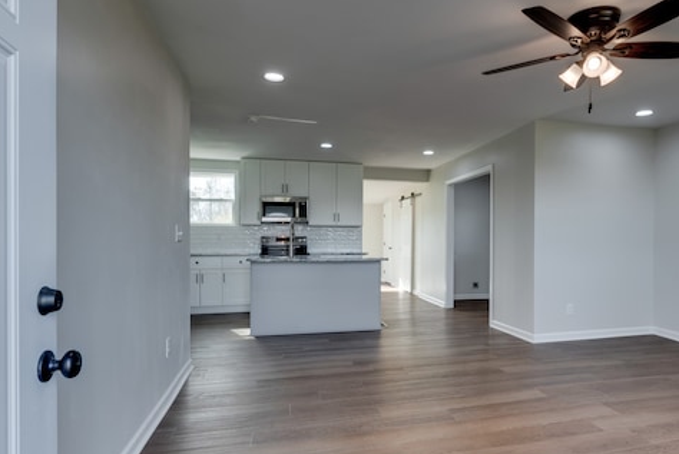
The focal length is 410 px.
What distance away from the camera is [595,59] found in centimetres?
216

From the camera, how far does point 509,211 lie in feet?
15.7

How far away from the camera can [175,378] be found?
3177mm

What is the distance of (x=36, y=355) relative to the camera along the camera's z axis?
952mm

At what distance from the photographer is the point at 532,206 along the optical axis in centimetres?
431

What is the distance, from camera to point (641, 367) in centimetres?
340

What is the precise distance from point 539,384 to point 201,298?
16.6 feet

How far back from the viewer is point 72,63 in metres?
1.66

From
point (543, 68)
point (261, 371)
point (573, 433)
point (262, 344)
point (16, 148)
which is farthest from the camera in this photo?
point (262, 344)

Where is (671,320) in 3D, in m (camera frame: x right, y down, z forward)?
(3.80, 1.07, 4.29)

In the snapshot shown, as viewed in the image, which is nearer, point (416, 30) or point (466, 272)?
point (416, 30)

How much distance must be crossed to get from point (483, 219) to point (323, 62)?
557 cm

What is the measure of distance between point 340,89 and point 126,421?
110 inches

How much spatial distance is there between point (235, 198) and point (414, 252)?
359cm

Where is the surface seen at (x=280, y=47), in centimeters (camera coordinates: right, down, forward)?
(-39, -122, 287)

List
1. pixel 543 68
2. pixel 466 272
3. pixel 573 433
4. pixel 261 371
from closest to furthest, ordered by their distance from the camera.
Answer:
pixel 573 433, pixel 543 68, pixel 261 371, pixel 466 272

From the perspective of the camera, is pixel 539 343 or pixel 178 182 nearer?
pixel 178 182

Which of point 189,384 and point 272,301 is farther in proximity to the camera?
point 272,301

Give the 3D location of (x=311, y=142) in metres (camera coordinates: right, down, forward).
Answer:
(-0.35, -1.13, 5.60)

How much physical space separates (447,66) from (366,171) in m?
4.30

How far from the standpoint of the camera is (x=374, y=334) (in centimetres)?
494

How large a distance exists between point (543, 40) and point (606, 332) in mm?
3553

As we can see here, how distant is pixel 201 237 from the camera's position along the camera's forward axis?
22.5ft
